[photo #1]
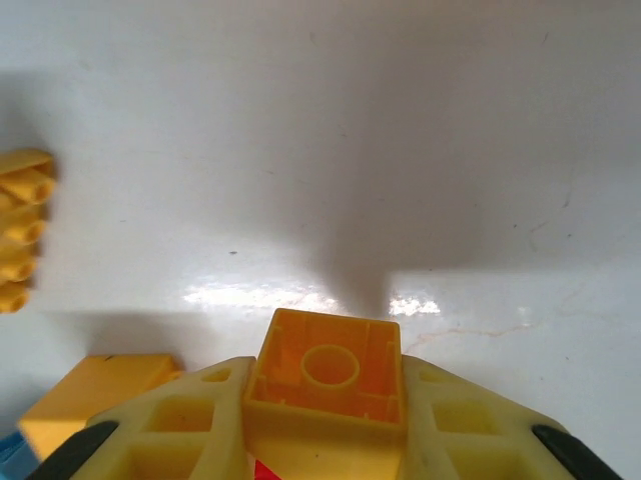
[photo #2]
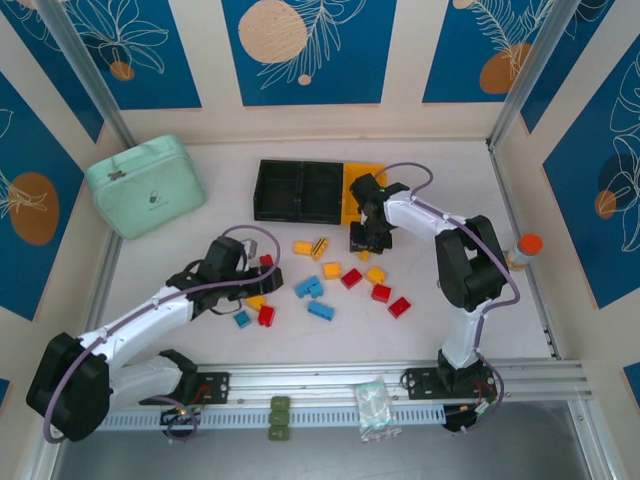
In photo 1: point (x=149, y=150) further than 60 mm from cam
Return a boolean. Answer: true
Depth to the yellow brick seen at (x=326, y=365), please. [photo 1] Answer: 85 mm
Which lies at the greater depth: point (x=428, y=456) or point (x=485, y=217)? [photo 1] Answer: point (x=485, y=217)
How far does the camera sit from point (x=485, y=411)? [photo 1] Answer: 67 mm
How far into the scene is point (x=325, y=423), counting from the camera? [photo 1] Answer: 71 mm
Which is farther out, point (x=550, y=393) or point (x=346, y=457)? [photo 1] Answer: point (x=550, y=393)
